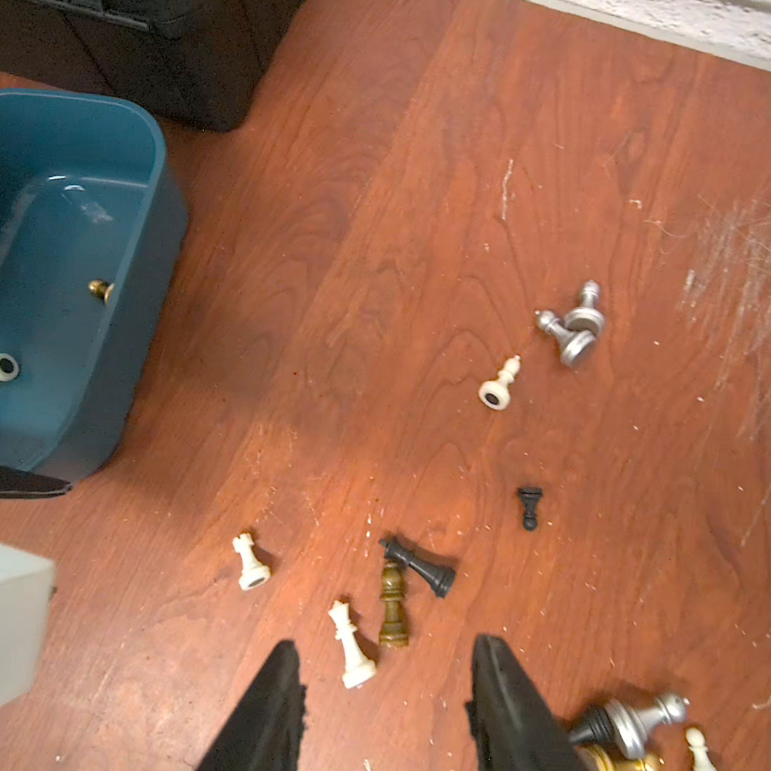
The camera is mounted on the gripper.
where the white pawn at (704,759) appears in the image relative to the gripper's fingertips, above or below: Below
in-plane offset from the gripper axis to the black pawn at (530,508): Right: 3.2 in, then down: 3.7 in
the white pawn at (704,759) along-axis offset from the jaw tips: 3.2 in
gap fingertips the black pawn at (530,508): 8.1 in
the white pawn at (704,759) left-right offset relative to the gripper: Right: 6.3 in
